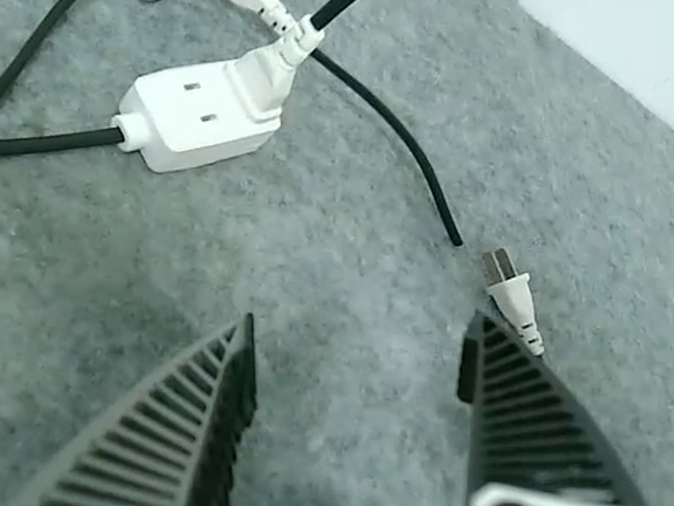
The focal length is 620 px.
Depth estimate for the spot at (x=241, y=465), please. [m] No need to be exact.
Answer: 0.16 m
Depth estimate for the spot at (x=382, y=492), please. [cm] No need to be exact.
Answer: 19 cm
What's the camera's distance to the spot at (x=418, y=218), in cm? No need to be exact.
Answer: 23 cm
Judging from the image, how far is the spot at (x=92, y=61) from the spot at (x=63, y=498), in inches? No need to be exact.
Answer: 5 in
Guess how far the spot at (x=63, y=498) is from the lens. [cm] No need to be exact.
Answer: 8 cm
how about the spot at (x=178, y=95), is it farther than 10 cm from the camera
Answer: yes
